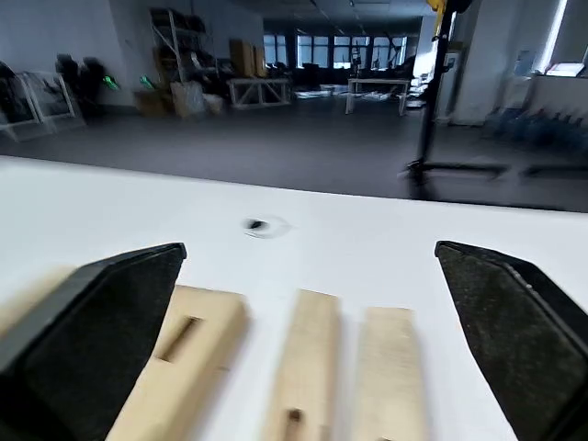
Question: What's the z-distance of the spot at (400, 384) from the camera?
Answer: 16.3 centimeters.

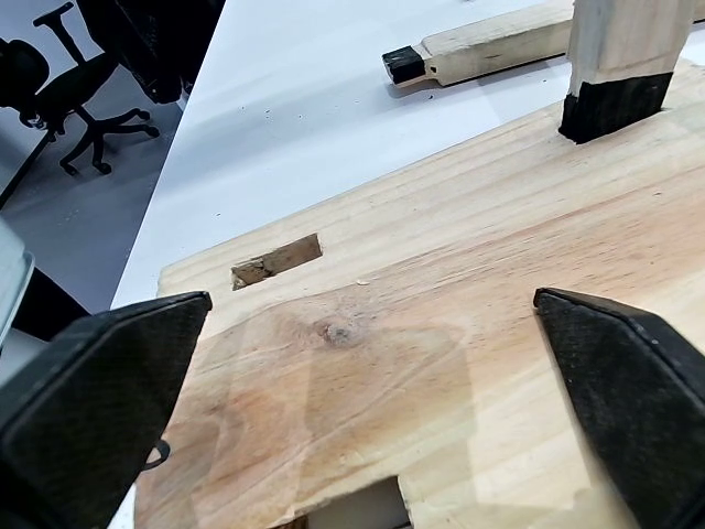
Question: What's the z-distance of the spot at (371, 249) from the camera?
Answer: 12.2 centimeters.

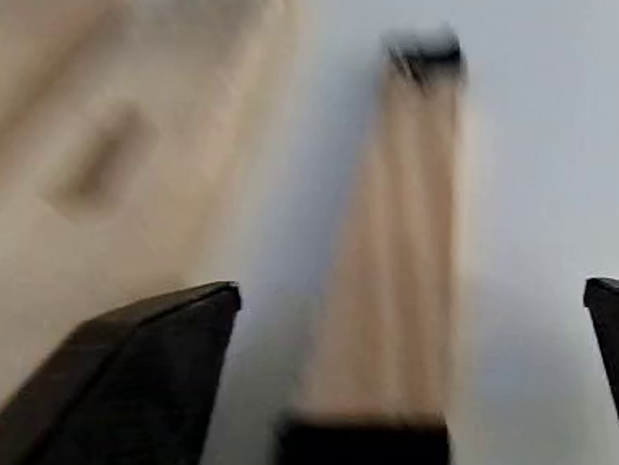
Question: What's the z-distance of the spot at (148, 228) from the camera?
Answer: 12.1 centimeters.

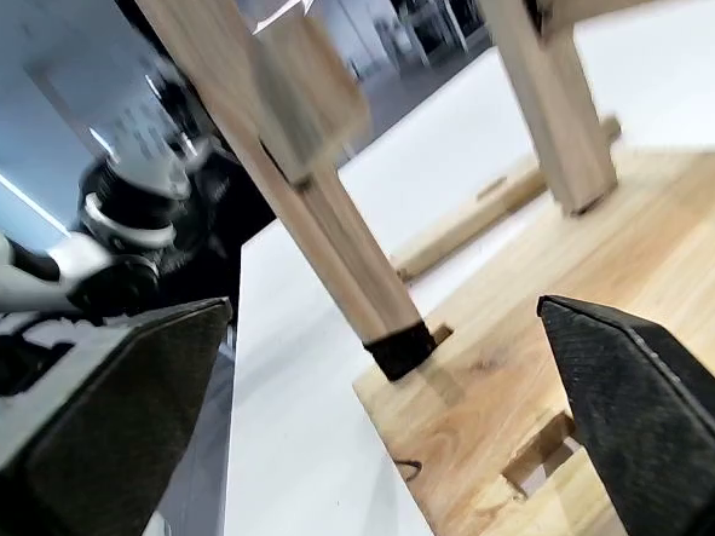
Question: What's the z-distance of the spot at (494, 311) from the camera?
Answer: 20.3 centimeters.

